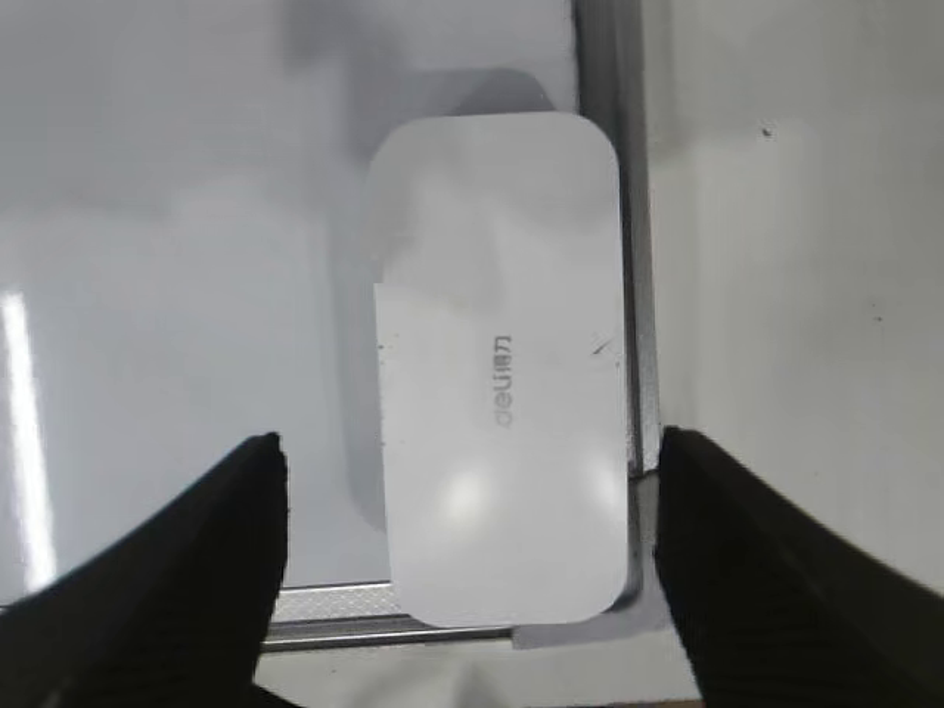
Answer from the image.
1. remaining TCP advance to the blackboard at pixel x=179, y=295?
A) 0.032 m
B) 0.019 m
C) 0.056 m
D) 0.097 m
D
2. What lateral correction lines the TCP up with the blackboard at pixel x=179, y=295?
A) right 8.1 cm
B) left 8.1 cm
B
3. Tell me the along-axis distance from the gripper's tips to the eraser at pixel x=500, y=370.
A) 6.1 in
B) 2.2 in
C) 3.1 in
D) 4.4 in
B
